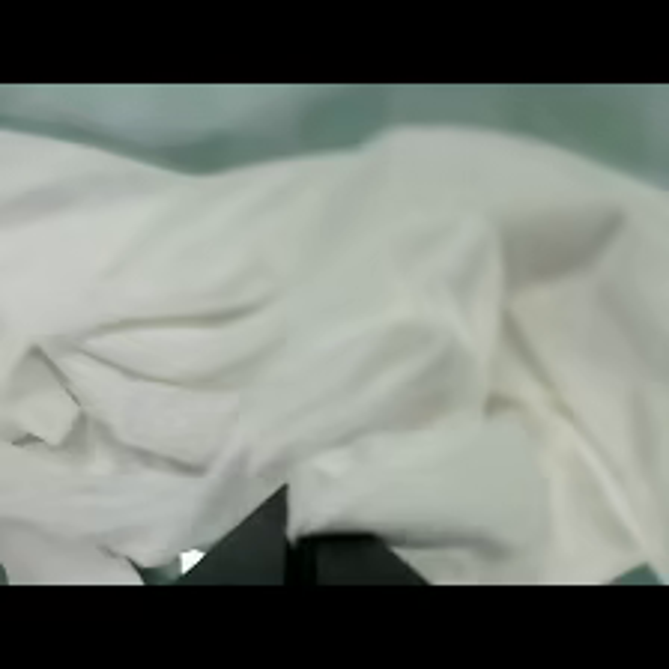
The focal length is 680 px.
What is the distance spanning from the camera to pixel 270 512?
0.171 metres

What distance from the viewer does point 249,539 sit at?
0.152 metres

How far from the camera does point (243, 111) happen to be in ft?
0.934

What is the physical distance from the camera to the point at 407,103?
0.242 metres

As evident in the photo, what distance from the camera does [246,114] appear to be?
0.284 meters

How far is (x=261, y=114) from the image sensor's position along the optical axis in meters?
0.279

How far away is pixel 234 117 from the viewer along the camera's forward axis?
0.288m

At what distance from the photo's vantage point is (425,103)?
0.779ft
